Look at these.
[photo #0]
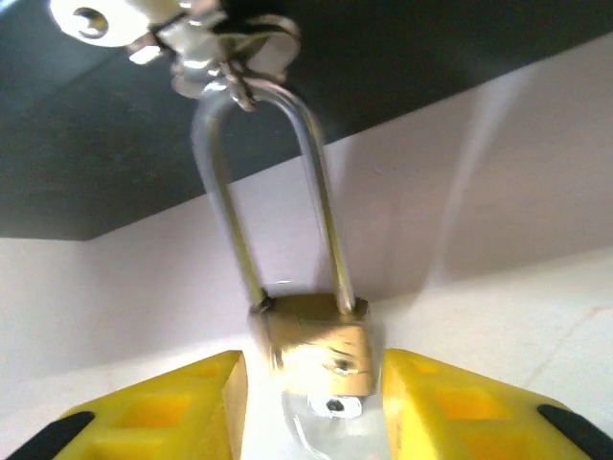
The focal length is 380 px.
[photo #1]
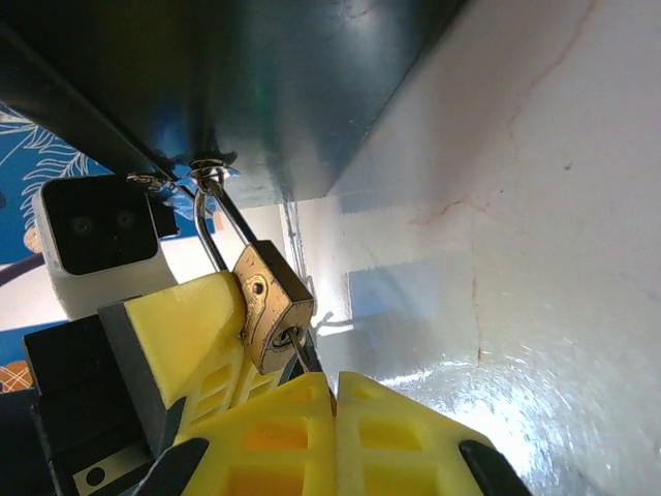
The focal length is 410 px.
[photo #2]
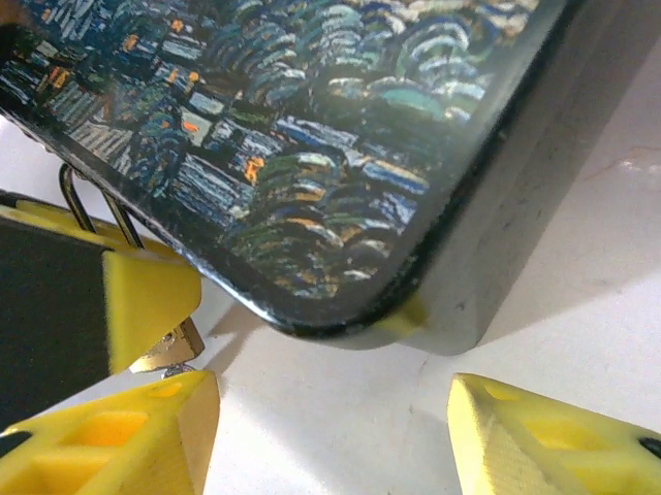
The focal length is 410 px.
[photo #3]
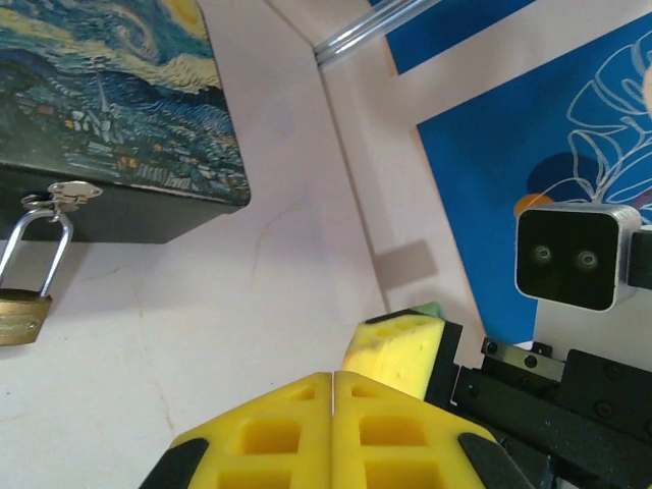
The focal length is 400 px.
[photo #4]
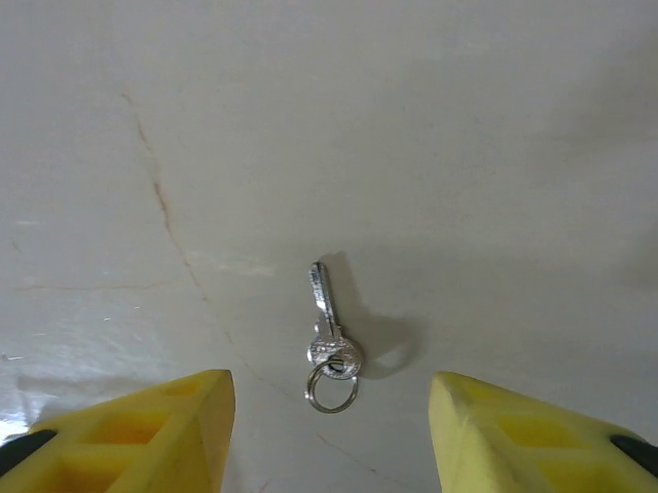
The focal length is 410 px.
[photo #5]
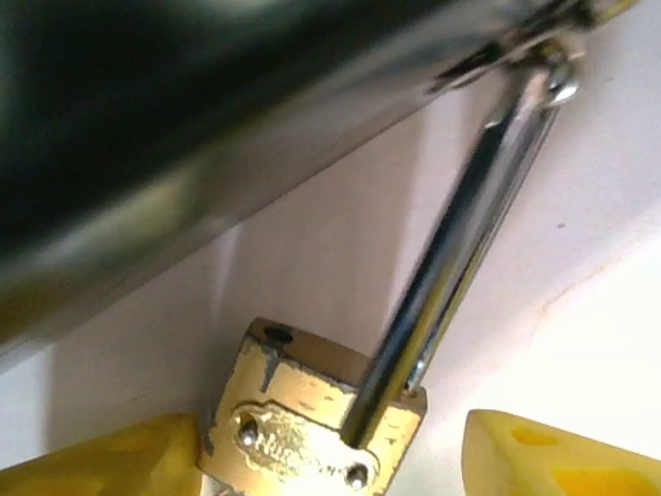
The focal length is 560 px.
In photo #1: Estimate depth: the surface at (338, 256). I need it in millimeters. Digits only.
243
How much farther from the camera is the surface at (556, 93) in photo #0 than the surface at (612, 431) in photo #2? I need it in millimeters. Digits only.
30
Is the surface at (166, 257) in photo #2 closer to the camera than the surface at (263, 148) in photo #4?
nope
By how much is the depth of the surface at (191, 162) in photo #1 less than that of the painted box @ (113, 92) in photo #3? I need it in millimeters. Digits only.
80
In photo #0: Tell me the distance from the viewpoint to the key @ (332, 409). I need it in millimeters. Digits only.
104
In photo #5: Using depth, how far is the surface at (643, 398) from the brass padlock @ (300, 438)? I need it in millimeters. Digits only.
82
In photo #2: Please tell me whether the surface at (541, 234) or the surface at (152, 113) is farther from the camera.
surface at (541, 234)
